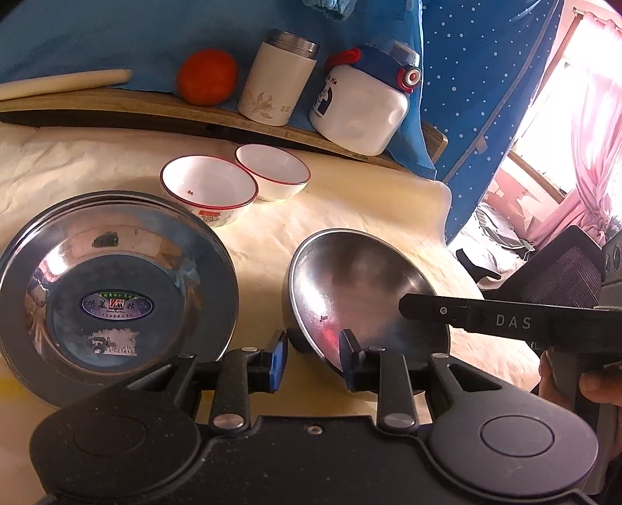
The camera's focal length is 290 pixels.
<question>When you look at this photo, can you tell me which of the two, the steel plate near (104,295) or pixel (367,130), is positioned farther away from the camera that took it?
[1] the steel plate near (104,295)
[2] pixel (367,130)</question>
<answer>2</answer>
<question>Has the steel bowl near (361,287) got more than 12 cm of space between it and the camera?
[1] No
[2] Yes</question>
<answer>2</answer>
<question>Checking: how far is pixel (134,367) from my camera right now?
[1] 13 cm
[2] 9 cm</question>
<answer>1</answer>
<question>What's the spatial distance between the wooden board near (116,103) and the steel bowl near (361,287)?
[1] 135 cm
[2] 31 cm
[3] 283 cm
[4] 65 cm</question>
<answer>2</answer>
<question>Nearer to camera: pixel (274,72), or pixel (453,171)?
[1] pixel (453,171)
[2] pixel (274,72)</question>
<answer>2</answer>
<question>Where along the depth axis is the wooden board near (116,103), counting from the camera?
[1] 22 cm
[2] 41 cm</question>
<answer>1</answer>
